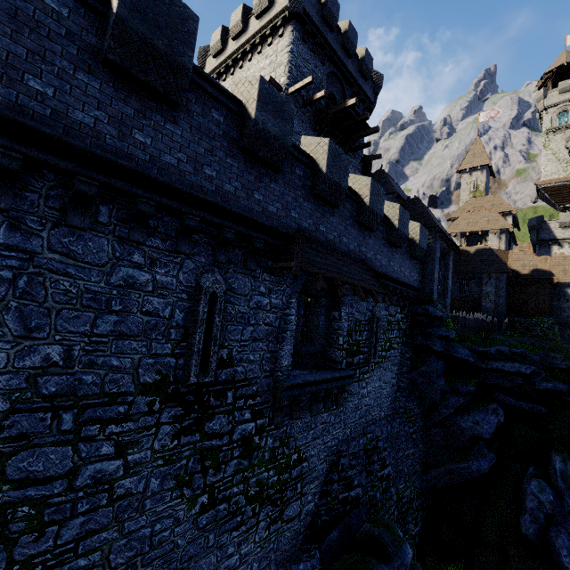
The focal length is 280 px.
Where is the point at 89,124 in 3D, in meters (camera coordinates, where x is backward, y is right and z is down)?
(-4.80, -3.29, -2.71)

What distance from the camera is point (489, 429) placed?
17062 mm

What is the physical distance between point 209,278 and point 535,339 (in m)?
27.2

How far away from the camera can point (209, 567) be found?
721 centimetres

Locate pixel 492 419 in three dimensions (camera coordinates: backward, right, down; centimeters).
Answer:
(-1720, 1255, 809)

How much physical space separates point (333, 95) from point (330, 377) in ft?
66.9

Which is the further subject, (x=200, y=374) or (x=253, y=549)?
(x=253, y=549)

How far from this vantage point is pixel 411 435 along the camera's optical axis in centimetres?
1644

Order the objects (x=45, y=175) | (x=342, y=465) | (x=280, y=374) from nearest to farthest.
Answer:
(x=45, y=175)
(x=280, y=374)
(x=342, y=465)

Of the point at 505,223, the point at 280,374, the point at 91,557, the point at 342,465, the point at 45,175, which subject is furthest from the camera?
the point at 505,223

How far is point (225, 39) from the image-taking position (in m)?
21.7

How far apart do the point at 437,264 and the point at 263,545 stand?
18.9 metres

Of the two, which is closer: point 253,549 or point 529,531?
point 253,549

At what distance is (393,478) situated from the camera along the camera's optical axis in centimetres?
1412

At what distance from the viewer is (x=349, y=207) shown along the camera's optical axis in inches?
436

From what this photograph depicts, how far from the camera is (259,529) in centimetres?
846

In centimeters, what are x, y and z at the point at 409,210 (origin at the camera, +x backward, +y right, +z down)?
(-2172, 947, -567)

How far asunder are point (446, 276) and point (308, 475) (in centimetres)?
1895

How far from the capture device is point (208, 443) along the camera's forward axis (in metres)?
7.12

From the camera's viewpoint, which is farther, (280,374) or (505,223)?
(505,223)

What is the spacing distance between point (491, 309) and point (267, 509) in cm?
2697

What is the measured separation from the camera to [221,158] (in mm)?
6730

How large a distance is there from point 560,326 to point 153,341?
36.8m
